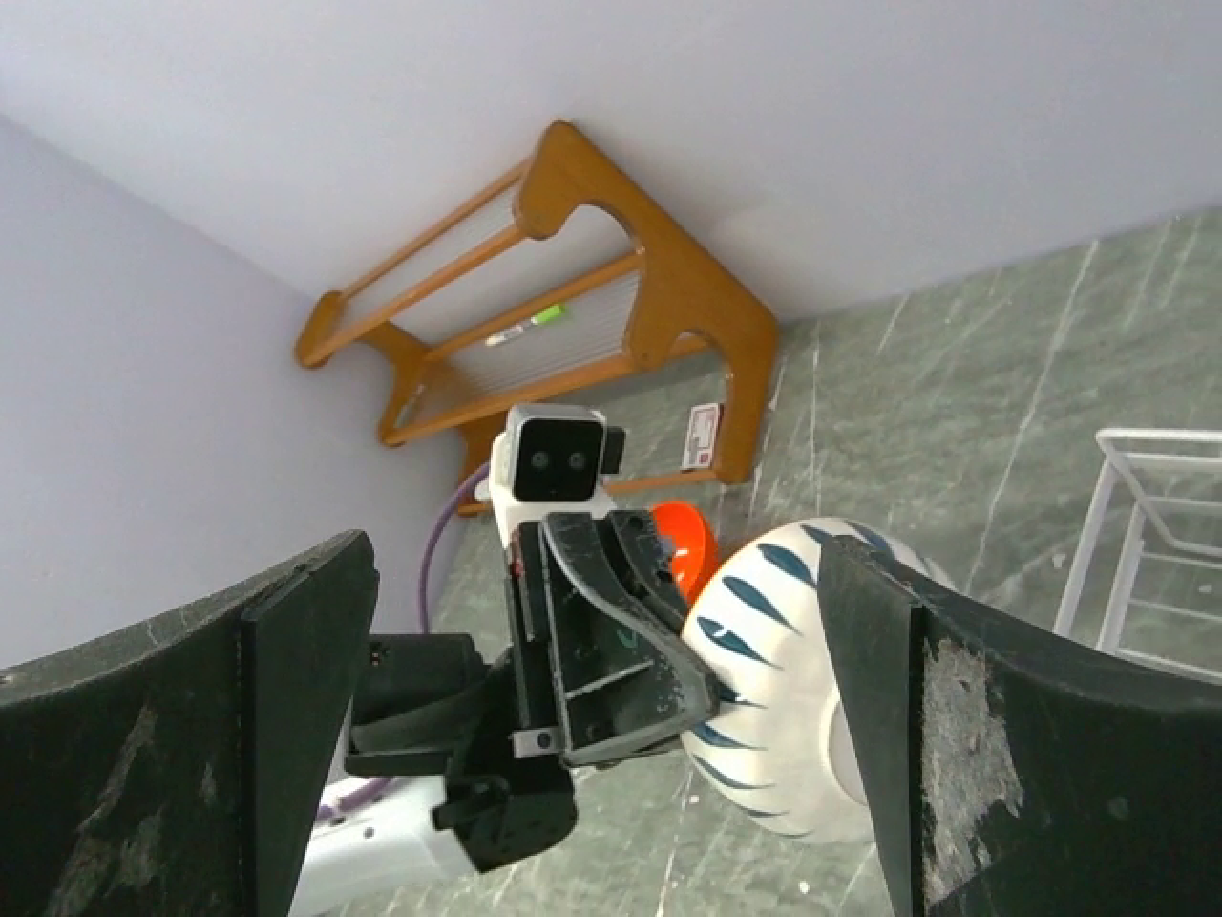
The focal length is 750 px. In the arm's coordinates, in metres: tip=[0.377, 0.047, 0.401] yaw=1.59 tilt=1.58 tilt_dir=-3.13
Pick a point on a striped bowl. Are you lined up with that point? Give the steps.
Striped bowl: at (802, 669)
Where the gripper would land if lowered vertically: (1173, 861)
Offset right in the image ≈ -0.022 m
Offset up in the image ≈ 0.013 m
Image right, in the arm's axes = (cos(yaw), sin(yaw)) = (cos(1.59), sin(1.59)) = (-0.019, 1.000)
Image up, in the arm's axes = (-sin(yaw), cos(yaw)) = (-1.000, -0.019)
Move = offset right × image right + offset up × image up = -0.022 × (-0.019, 1.000) + 0.013 × (-1.000, -0.019) = (-0.013, -0.022) m
Goal = tip + move = (0.377, 0.047) + (-0.013, -0.022) = (0.364, 0.025) m
Length of the move = √((-0.013)² + (-0.022)²) = 0.026 m
Lined up (within 0.02 m)? 0.026 ≥ 0.02, so no
